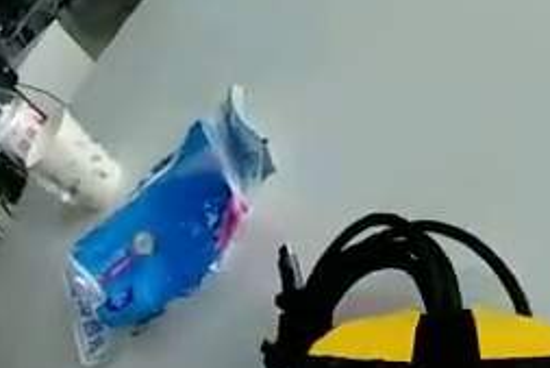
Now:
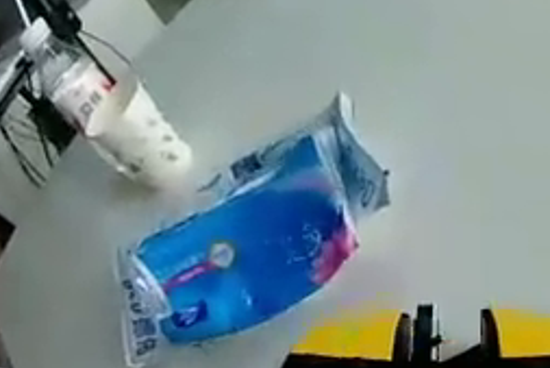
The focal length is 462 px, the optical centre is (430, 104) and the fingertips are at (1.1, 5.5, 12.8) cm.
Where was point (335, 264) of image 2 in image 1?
[230, 230]
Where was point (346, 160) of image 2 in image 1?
[236, 140]
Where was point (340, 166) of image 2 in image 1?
[229, 145]
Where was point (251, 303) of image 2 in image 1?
[170, 280]
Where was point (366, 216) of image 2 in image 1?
[255, 186]
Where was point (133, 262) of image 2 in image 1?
[71, 262]
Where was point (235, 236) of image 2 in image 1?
[152, 224]
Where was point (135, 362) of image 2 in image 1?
[89, 360]
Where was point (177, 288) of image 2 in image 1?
[111, 281]
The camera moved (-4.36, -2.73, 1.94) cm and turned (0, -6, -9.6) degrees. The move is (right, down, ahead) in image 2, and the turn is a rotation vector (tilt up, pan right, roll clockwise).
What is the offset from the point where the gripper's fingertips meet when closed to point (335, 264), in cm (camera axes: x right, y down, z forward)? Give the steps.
Match in image 1: (230, 230)
Lens distortion: noticeable, but triangulation still works here
With the camera's turn undone = (230, 230) rotated by (0, 6, 9.6) degrees = (268, 195)
Parallax in y = 195 - 264 = -69 px
Pixels from centre = 195 - 104 = 91 px
Depth = (focal length × move down - pixels from centre × move ahead) / parallax = (462 × (-2.73) - 91 × 1.94) / (-69) = (-1261.26 - 176.54) / (-69) = -1437.8 / (-69) = 20.8 cm
Right of the camera ≈ -4.6 cm
Down from the camera ≈ 7.7 cm
Offset = (right, down, depth) - fingertips = (-4.6, 7.7, 20.8) - (1.1, 5.5, 12.8) = (-5.7, 2.2, 8.0) cm
Is that point where the fingertips would close? no
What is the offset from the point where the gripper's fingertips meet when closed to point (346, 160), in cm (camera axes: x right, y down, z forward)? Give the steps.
Match in image 1: (236, 140)
Lens distortion: too large to triangulate
Estimated depth ≈ 25.4 cm
Right of the camera = (x - centre x) × depth / focal length = (346 - 430) × 25.4 / 462 = -4.6 cm
Down from the camera = (y - centre y) × depth / focal length = (160 - 104) × 25.4 / 462 = 3.1 cm
Offset = (right, down, depth) - fingertips = (-4.6, 3.1, 25.4) - (1.1, 5.5, 12.8) = (-5.7, -2.4, 12.6) cm
Is that point where the fingertips would close? no
